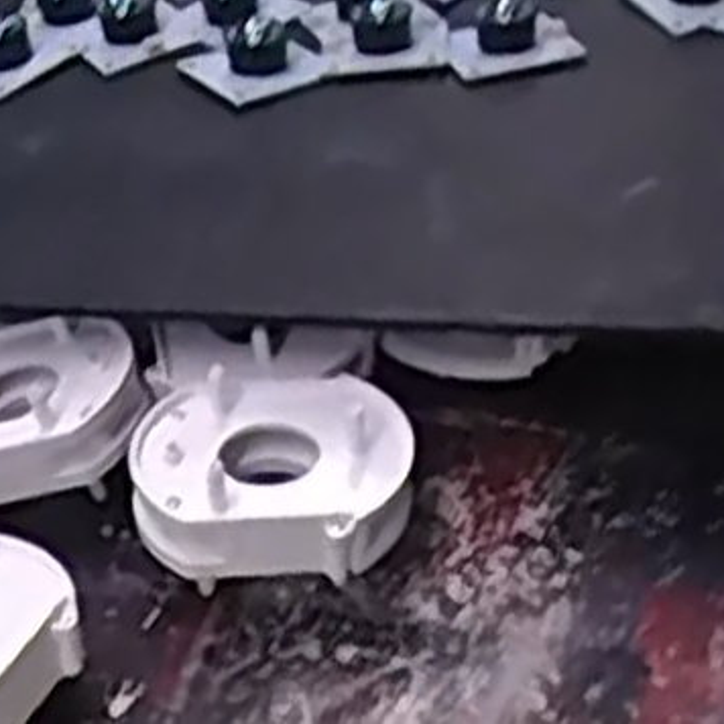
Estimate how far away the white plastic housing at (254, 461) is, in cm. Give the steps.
Edge pixels: (127, 461), (415, 461)
Physical size: about 7.6 cm
Apparent size = 415 - 127 = 288 px
Focal length: about 1590 px
Distance from the camera = focal length * physical size / apparent size = 1590 * 7.6 / 288 = 42.0 cm
